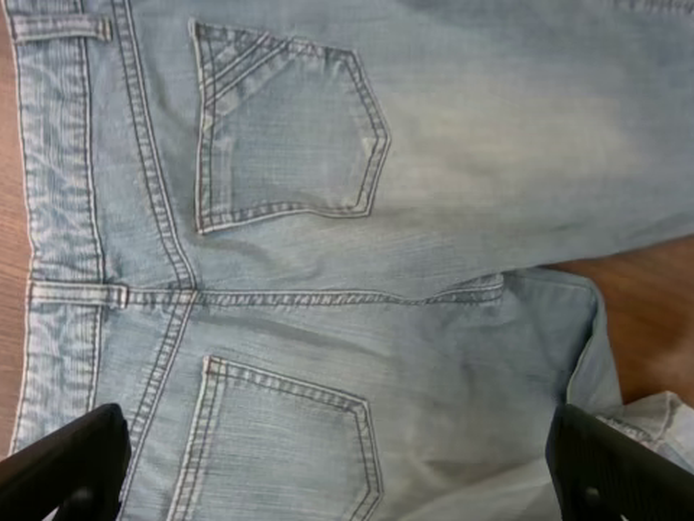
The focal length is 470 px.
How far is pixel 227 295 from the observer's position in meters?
0.299

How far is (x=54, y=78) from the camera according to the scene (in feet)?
0.902

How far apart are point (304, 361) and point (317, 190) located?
0.113 metres

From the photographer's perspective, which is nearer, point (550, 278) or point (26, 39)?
point (26, 39)

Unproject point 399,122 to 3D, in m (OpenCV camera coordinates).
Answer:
(0.037, -0.096, 0.327)

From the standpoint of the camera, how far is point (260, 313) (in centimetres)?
30.4

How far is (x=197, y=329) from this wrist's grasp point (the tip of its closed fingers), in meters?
0.219

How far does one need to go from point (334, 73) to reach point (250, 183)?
9.4 centimetres

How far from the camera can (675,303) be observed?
0.386m

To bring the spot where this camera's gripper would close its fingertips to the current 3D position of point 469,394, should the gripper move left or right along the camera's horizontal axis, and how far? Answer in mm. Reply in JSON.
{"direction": "right", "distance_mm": 90}

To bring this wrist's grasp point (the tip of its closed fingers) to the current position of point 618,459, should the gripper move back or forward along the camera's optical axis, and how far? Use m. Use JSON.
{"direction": "back", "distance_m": 0.022}

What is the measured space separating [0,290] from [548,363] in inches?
14.56

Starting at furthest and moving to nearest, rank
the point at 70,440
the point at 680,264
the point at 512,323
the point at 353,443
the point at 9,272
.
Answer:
the point at 680,264 > the point at 512,323 > the point at 353,443 > the point at 9,272 > the point at 70,440

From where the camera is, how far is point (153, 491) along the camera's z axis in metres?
0.287

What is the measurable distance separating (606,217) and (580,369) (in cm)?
12.0

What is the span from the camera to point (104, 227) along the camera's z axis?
0.281 metres

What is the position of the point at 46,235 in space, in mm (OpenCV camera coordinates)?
(-177, -15, 274)

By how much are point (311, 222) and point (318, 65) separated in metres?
0.105

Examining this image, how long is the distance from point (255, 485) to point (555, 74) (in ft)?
1.201

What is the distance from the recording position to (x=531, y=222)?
0.353m

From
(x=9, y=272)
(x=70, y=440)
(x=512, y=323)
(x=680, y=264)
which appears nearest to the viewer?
(x=70, y=440)

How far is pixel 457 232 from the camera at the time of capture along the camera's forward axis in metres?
0.338

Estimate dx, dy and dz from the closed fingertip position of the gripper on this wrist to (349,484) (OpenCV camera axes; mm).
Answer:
(3, 118, 223)

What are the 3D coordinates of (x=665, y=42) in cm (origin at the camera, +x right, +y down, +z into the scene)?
(26.1, -17.8, 38.3)

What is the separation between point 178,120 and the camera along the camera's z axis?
29.2cm

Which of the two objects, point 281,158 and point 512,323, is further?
point 512,323

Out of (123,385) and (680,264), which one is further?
(680,264)
